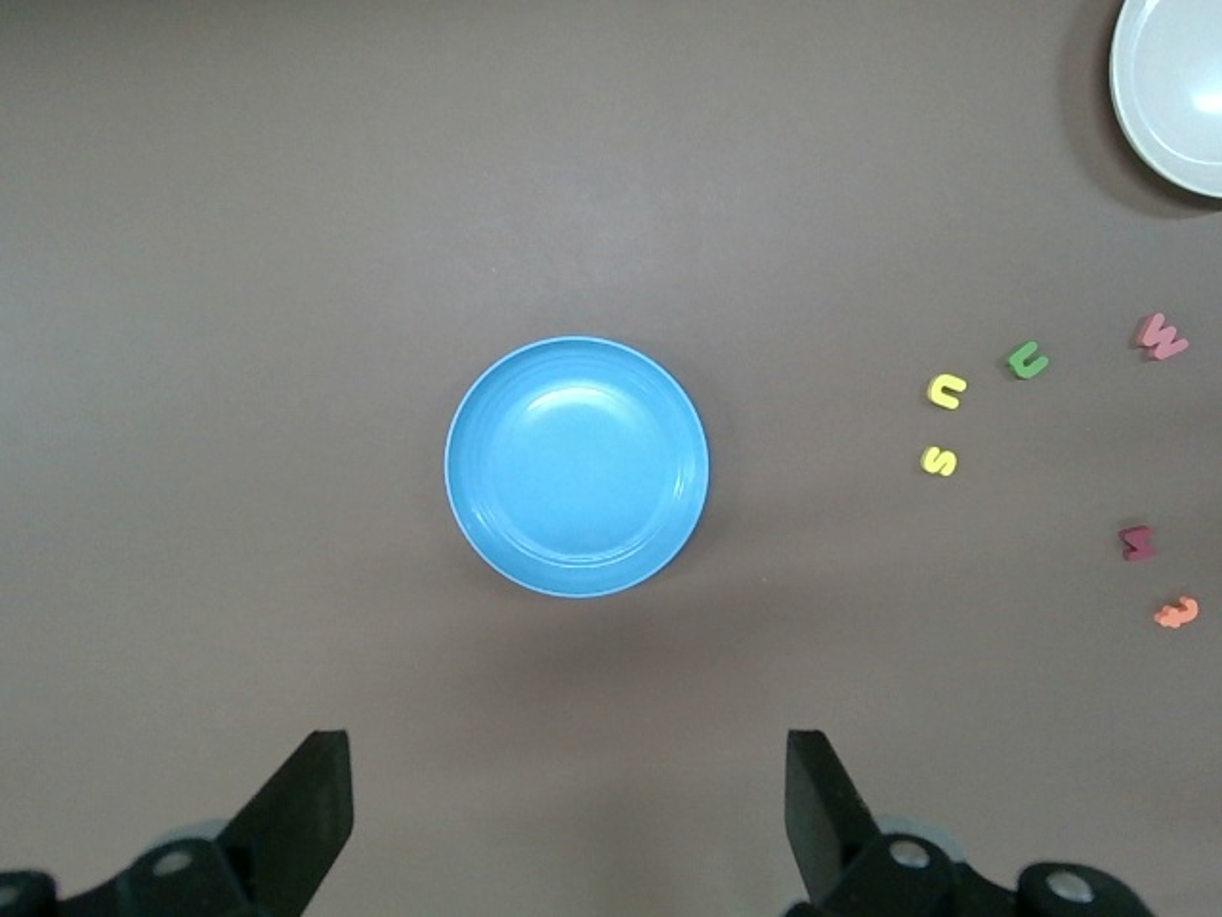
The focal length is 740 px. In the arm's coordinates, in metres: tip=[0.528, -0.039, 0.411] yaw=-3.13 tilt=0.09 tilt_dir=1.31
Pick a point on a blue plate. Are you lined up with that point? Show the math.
Blue plate: at (575, 447)
Spot straight below the gripper: (616, 455)
Offset right in the picture ≈ -0.031 m
Offset up in the picture ≈ 0.006 m
Picture right, in the arm's axes = (cos(yaw), sin(yaw)) = (cos(-3.13), sin(-3.13)) = (-1.000, -0.012)
Picture up, in the arm's axes = (-sin(yaw), cos(yaw)) = (0.012, -1.000)
Move = offset right × picture right + offset up × picture up = -0.031 × (-1.000, -0.012) + 0.006 × (0.012, -1.000) = (0.031, -0.006) m
New position = tip + move = (0.528, -0.039) + (0.031, -0.006) = (0.559, -0.045) m
Length of the move = √(0.031² + (-0.006)²) = 0.032 m
Lined up (within 0.02 m)? 0.032 ≥ 0.02, so no
